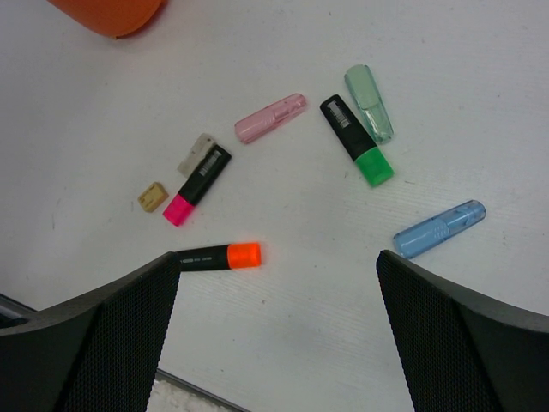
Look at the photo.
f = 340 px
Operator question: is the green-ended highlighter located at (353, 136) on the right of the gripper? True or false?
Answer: true
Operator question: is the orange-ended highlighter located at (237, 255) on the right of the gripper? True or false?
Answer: false
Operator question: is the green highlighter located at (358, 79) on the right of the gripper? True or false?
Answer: true
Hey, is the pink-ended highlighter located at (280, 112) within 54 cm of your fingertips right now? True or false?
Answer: true
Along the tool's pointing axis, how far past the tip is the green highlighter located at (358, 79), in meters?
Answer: approx. 0.243 m
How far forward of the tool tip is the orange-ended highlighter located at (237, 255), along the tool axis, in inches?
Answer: approx. 4.4 in
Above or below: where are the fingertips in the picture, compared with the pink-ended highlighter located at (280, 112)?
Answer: below
